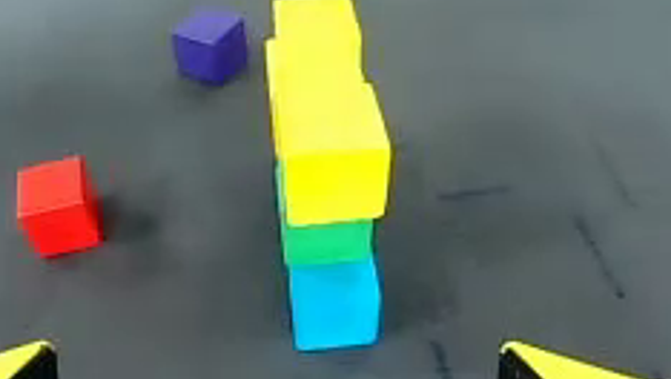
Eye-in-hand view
**How far off is the small red cube at 61,216 from whoever took this picture in cm?**
Looks like 24.0 cm.

**which one is more distant the yellow cube at 328,133 or the small purple cube at 207,44**
The small purple cube, it's more distant.

**Find the true width of the yellow cube at 328,133. Report lengths in cm.**
Somewhere near 3.1 cm.

**Grasp planning: width of the small purple cube at 207,44 in cm?**
About 4.1 cm, judging by the image.

**how far apart the yellow cube at 328,133 and the small purple cube at 207,44
Report lengths in cm.**
About 17.1 cm apart.

